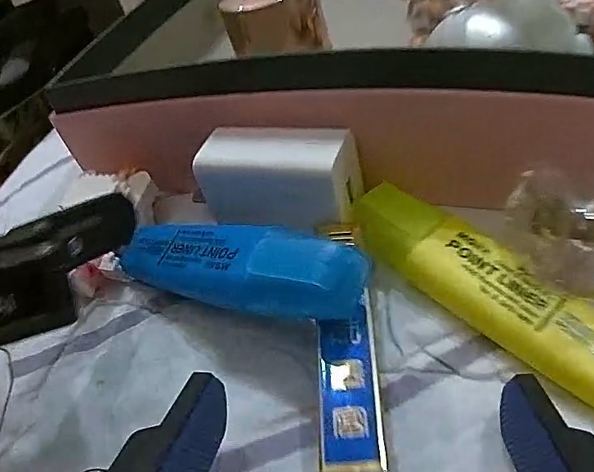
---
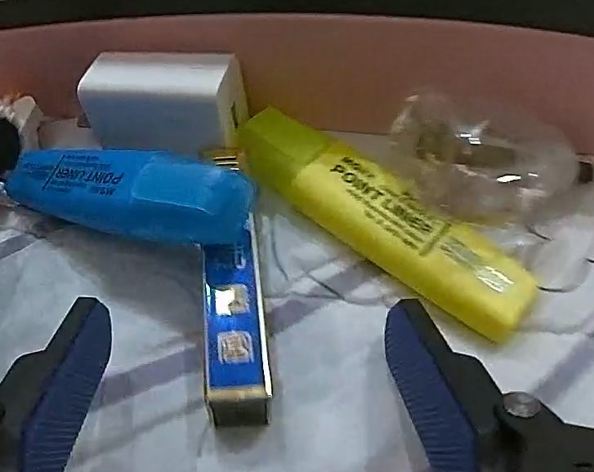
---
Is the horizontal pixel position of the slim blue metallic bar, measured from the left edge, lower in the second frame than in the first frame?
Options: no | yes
yes
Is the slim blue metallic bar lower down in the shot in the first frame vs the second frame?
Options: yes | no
yes
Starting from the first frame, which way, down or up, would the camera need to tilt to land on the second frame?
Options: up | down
down
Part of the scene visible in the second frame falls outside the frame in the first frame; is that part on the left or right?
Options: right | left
right
